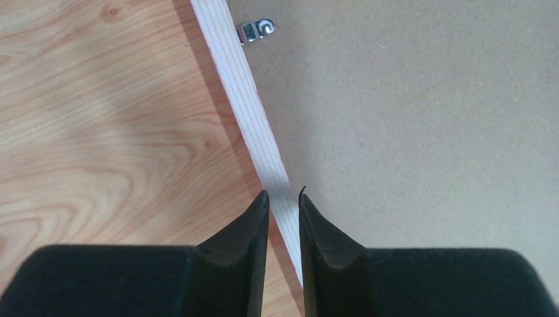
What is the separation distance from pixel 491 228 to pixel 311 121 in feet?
0.53

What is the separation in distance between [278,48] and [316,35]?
2.1cm

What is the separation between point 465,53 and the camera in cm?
16.6

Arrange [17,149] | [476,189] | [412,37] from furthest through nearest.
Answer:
[476,189] → [412,37] → [17,149]

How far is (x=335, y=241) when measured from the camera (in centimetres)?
8.3

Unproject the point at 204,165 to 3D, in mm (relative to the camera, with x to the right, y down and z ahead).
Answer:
(-41, 4, 158)

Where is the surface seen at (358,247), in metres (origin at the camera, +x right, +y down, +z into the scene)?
(0.022, 0.025, 0.080)

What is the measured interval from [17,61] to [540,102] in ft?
0.97

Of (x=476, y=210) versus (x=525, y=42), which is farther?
(x=476, y=210)

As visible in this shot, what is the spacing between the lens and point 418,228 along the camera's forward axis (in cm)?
19.1

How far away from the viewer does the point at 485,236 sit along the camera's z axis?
206 mm

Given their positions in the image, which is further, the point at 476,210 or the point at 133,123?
the point at 476,210

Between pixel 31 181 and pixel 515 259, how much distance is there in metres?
0.18

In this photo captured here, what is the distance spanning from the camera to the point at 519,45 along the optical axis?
0.17 metres

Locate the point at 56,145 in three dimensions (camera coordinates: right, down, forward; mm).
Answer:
(-107, -6, 140)

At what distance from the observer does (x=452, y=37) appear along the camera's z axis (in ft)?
0.53

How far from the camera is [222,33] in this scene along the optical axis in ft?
0.42

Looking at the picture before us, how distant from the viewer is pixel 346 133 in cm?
16.4

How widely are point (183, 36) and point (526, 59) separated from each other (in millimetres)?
204

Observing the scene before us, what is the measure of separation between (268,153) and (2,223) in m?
0.14

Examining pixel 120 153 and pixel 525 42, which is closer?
pixel 120 153

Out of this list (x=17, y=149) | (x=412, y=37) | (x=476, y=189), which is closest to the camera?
(x=17, y=149)

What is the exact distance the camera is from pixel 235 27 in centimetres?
13.7
